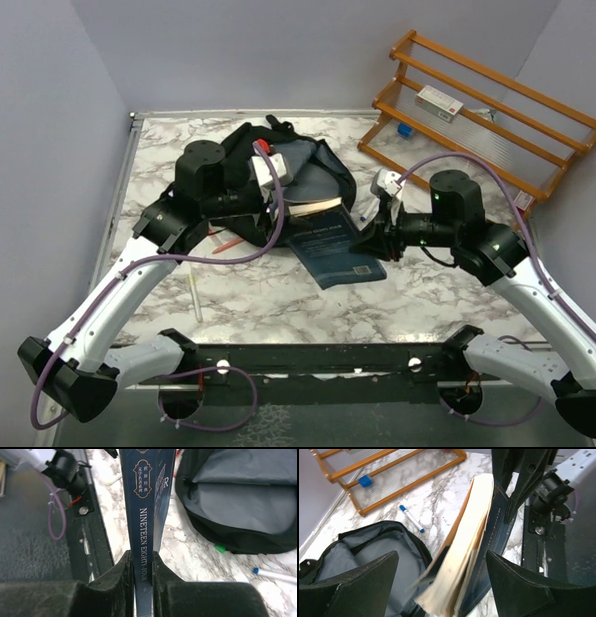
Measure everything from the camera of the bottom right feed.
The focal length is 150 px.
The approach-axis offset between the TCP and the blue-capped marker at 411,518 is 12.2 inches.
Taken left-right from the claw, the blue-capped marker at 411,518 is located 4.9 inches left.
